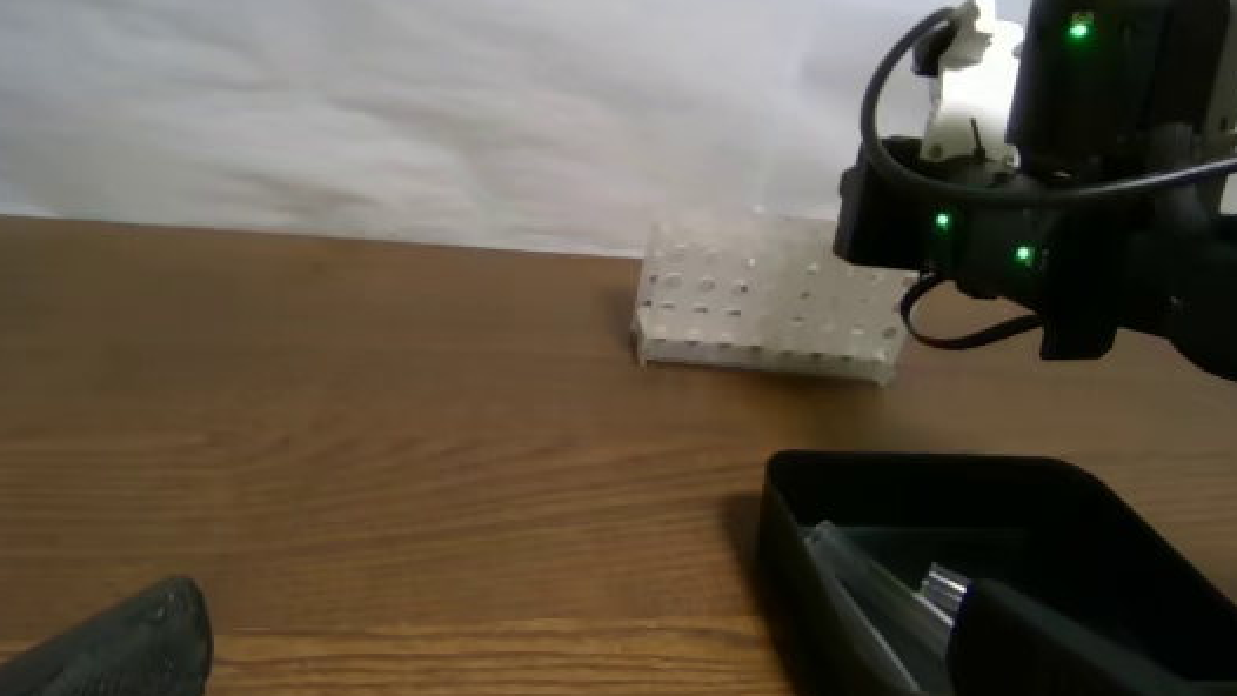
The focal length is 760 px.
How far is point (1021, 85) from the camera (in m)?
0.31
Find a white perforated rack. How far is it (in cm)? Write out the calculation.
Position in the image: (756, 304)
Edges: (768, 370), (780, 218)
Size in the image = √((780 - 768)² + (370 - 218)²) = 152 px
True size ≈ 10.1 cm
Depth = focal length × true size / size in the image = 760 × 10.1 / 152 = 50.5 cm
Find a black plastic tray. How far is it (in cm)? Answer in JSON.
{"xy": [1078, 553], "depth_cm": 38.5}
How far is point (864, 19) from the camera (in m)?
0.59
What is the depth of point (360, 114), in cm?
57.4
